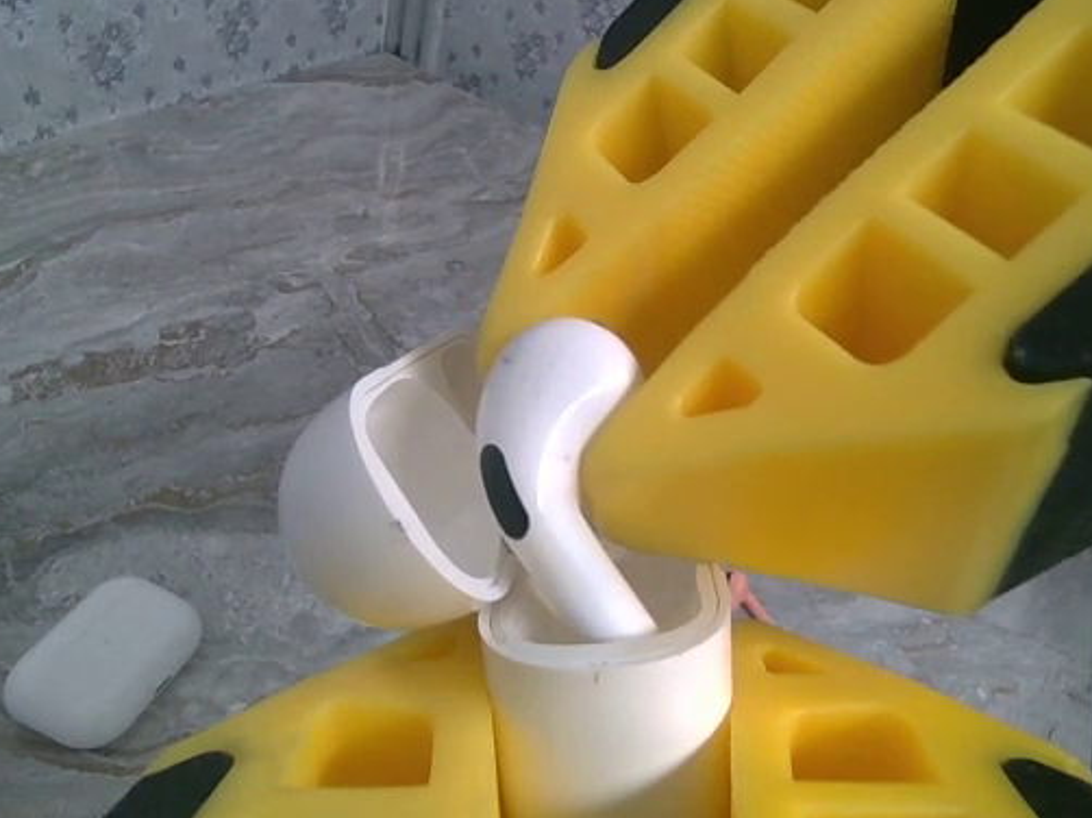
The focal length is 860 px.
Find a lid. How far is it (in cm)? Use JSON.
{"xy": [386, 501], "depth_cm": 6.2}
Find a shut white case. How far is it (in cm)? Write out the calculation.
Location: (101, 660)
Opposite edges: (60, 621), (146, 707)
Apparent size = √((146 - 60)² + (707 - 621)²) = 122 px
True size ≈ 4.4 cm
Distance = focal length · true size / apparent size = 860 · 4.4 / 122 = 31.0 cm
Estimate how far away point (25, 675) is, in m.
0.284
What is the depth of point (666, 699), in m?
0.064
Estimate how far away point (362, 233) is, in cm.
56.9
